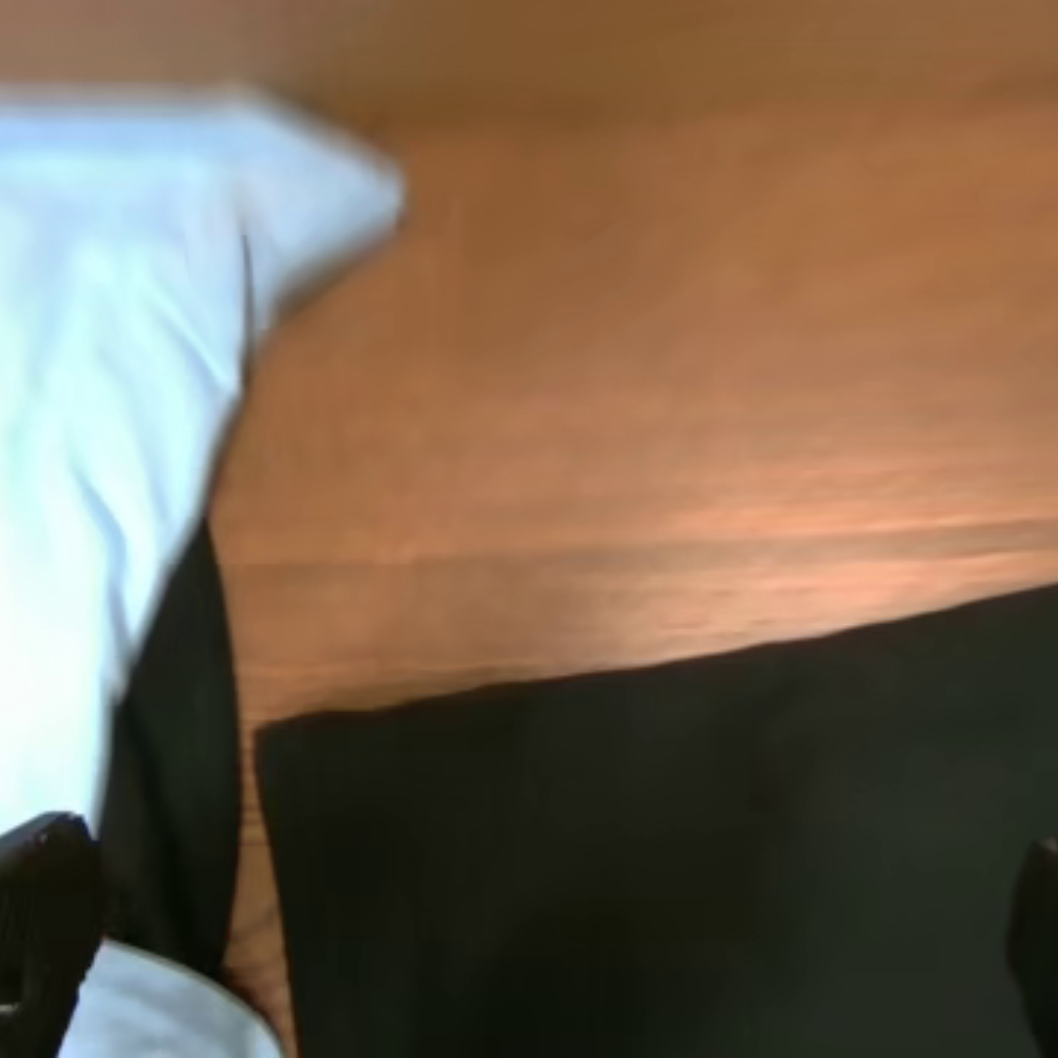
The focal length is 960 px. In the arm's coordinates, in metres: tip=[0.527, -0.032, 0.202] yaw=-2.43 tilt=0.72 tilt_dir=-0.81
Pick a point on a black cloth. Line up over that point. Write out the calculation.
Black cloth: at (662, 862)
Where the gripper would land: (587, 815)
Offset right in the image: about 0.022 m
Offset up in the image: about -0.013 m
Image right, in the arm's axes = (cos(yaw), sin(yaw)) = (cos(-2.43), sin(-2.43)) = (-0.757, -0.653)
Image up, in the arm's axes = (-sin(yaw), cos(yaw)) = (0.653, -0.757)
Move = offset right * image right + offset up * image up = 0.022 * (-0.757, -0.653) + (-0.013) * (0.653, -0.757) = (-0.025, -0.005) m
New position = tip + move = (0.527, -0.032) + (-0.025, -0.005) = (0.502, -0.037) m
Length of the move = sqrt((-0.025)^2 + (-0.005)^2) = 0.025 m
Lined up before the move (within 0.02 m)? 0.025 >= 0.02, so no
